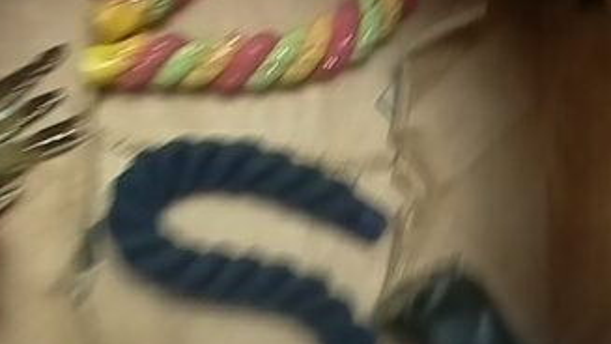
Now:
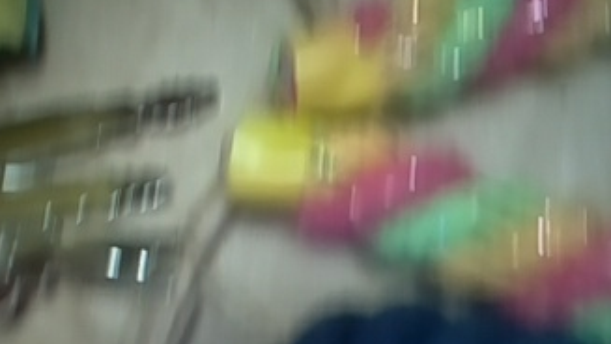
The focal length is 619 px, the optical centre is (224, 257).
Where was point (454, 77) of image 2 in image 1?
[167, 2]
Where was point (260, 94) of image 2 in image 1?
[85, 39]
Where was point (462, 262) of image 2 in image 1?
[191, 76]
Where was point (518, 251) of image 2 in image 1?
[213, 64]
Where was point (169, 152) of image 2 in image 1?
[55, 82]
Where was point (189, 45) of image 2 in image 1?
[46, 30]
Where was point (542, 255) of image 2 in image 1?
[225, 62]
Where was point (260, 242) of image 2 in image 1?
[113, 107]
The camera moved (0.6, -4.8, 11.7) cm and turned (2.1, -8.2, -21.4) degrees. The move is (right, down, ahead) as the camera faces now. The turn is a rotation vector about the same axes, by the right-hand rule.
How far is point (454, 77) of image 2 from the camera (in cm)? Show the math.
In image 1: (167, 2)
Lens distortion: small
Without the rotation = (167, 2) rotated by (-2.1, 8.2, 21.4) degrees = (346, 39)
Disparity in x = 346 − 454 = -108 px
Pixels from centre = 346 − 224 = 122 px
Depth = (focal length × move right − pixels from centre × move ahead) / disparity = (619 × 0.6 − 122 × 11.7) / (-108) = (371.4 − 1427.4) / (-108) = -1056 / (-108) = 9.8 cm
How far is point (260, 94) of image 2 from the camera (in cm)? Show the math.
In image 1: (85, 39)
Lens distortion: small
Without the rotation = (85, 39) rotated by (-2.1, 8.2, 21.4) degrees = (257, 48)
Disparity in y = 48 − 94 = -46 px
Pixels from centre = 48 − 257 = -209 px
Depth = (focal length × move down − pixels from centre × move ahead) / disparity = (619 × (-4.8) − (-209) × 11.7) / (-46) = (-2971.2 − (-2445.3)) / (-46) = -525.9 / (-46) = 11.4 cm
